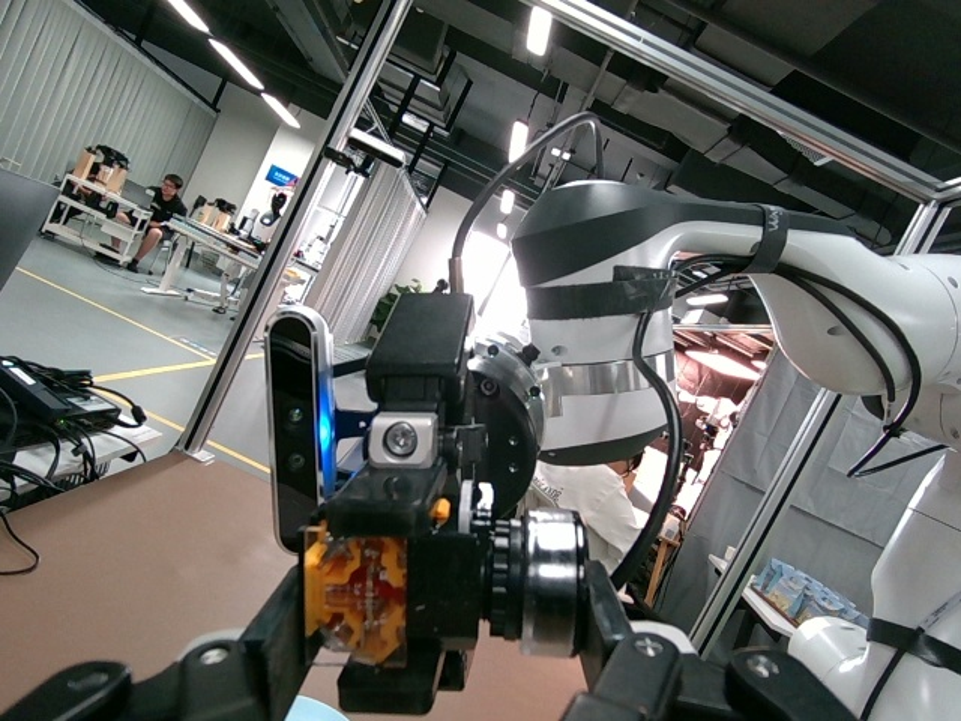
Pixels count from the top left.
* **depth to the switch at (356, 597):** 13.4 centimeters
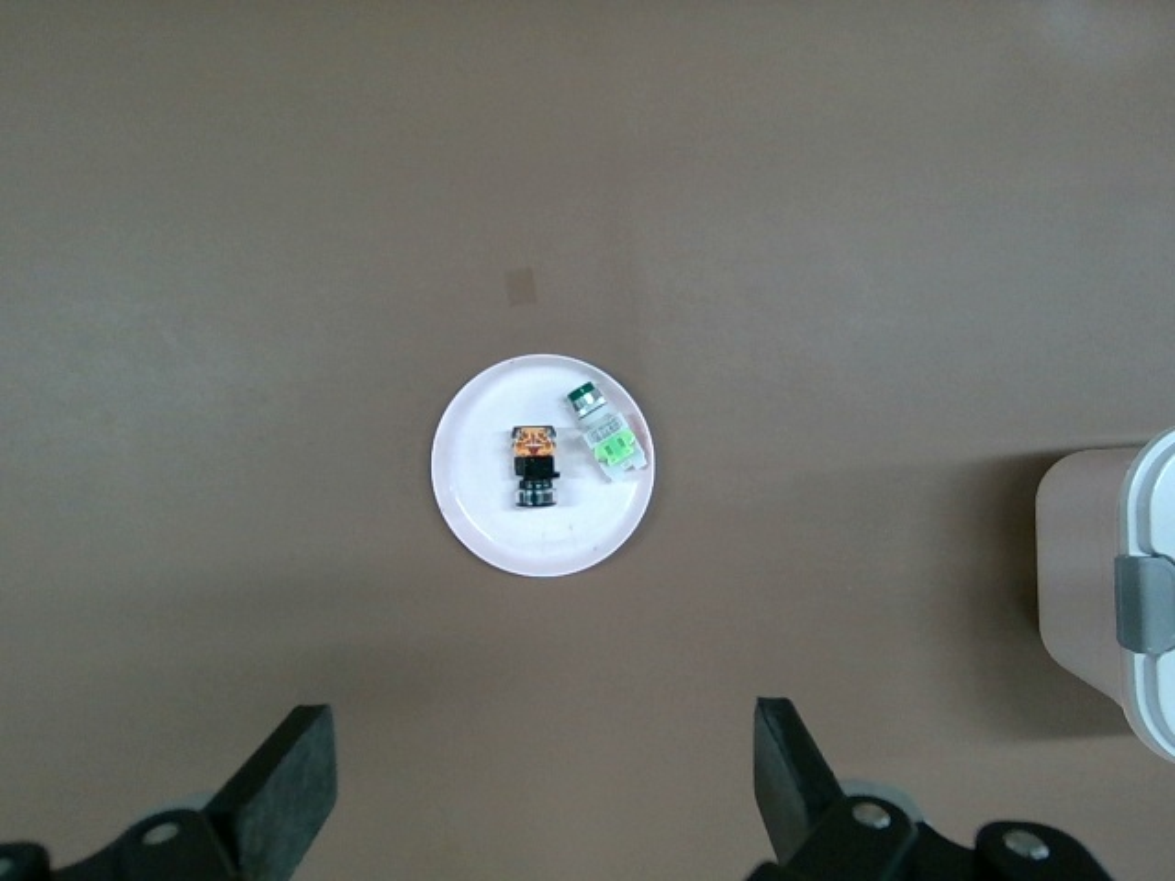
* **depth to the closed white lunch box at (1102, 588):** 52.3 centimeters
